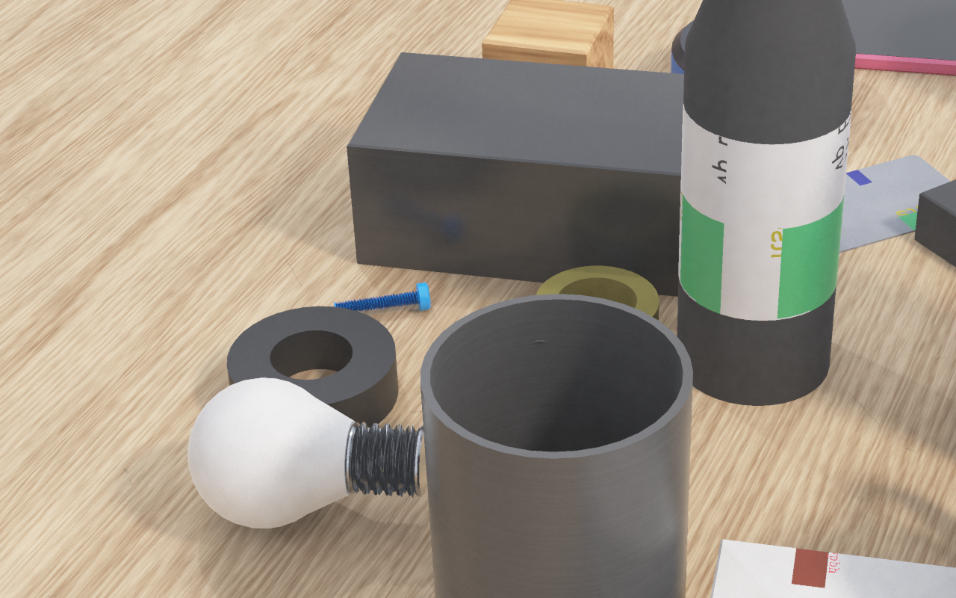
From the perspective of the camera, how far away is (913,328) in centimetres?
76.3

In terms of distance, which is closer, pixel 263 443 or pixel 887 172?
pixel 263 443

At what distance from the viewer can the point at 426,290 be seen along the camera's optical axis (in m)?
0.780

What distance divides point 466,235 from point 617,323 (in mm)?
196

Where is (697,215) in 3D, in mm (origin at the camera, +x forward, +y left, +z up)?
(694, -80, 30)

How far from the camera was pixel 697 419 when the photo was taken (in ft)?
2.363

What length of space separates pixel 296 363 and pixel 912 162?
0.307 m

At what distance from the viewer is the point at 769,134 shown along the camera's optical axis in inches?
25.91

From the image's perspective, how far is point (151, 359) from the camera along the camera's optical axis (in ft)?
2.510

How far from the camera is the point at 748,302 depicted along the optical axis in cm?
69.9

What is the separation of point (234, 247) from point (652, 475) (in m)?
0.322

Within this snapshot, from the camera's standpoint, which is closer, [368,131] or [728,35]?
[728,35]

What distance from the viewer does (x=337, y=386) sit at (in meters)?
0.714

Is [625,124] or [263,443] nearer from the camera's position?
[263,443]

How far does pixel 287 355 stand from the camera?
746 mm

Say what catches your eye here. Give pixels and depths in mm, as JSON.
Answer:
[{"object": "mug", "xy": [558, 499], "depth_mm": 553}]

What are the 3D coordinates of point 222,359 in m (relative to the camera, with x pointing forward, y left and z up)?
(0.763, 0.102, -0.024)

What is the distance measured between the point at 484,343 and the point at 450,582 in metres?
0.077
